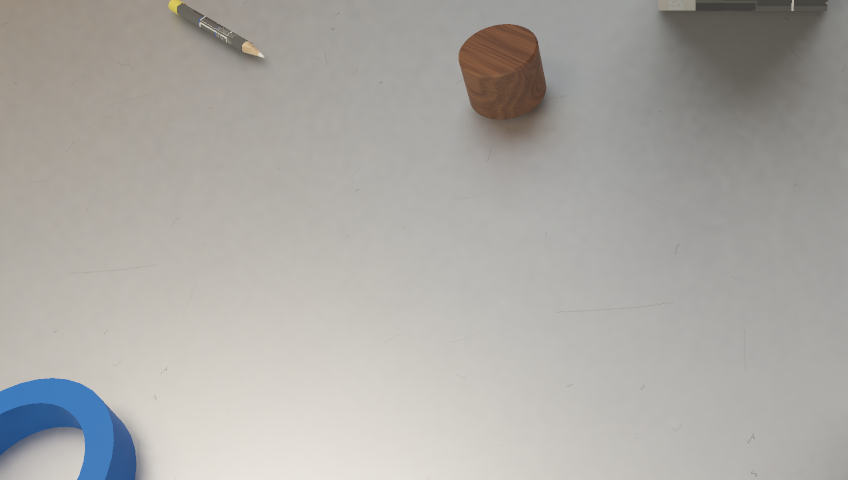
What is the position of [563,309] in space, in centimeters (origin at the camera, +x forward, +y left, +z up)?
(48.8, -6.9, -3.4)

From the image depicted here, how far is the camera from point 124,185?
0.631 m

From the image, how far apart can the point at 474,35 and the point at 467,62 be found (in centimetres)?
2.4

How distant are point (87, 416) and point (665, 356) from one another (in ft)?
0.918

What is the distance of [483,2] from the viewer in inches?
26.14

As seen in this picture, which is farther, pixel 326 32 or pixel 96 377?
pixel 326 32

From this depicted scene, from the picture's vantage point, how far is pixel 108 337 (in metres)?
0.549

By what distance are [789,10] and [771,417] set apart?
0.274 metres

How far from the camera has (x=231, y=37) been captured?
2.270ft

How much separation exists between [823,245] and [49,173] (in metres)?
0.479

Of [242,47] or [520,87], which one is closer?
[520,87]

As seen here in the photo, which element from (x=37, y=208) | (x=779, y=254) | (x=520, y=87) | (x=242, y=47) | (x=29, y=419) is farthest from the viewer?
(x=242, y=47)

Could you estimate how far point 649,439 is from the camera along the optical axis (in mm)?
433

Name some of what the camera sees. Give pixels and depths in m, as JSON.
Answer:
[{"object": "cylinder", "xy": [503, 71], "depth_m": 0.560}]

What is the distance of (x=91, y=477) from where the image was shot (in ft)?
1.512

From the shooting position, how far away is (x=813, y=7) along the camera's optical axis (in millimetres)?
579

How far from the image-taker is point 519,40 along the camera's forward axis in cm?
57.4

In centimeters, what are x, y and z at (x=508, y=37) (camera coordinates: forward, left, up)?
(57.8, -4.9, 11.8)
